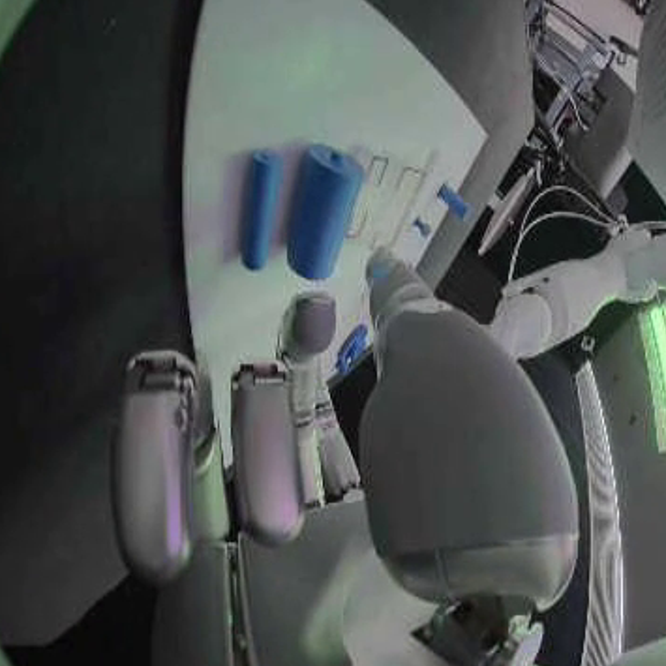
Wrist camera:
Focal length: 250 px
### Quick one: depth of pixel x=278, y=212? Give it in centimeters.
14.2 cm

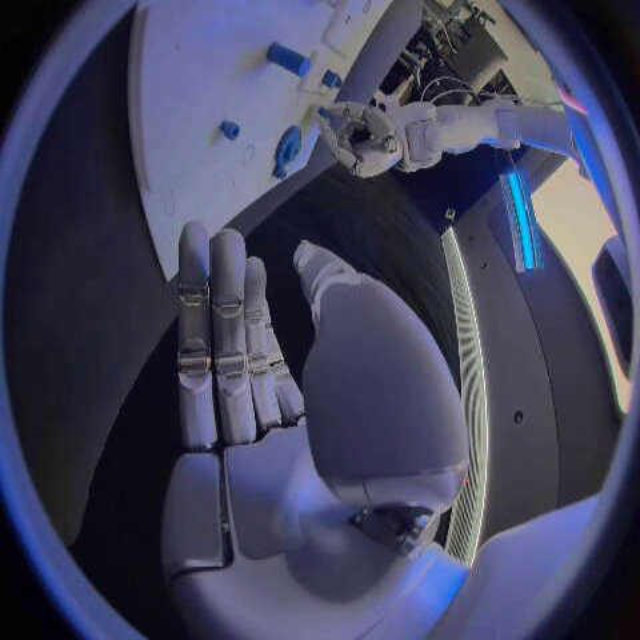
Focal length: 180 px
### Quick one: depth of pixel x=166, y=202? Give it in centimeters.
11.6 cm

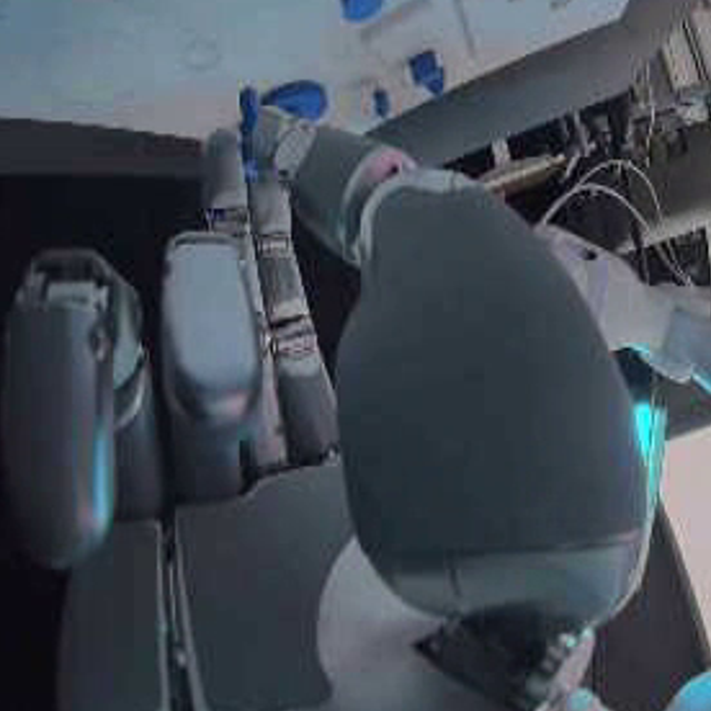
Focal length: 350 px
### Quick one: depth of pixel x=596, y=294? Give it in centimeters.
32.5 cm

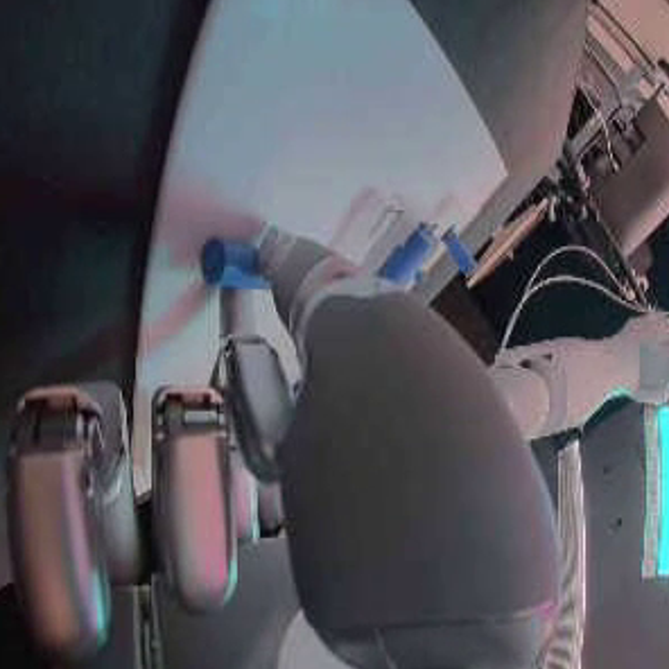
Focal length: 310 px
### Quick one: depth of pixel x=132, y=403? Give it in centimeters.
14.0 cm

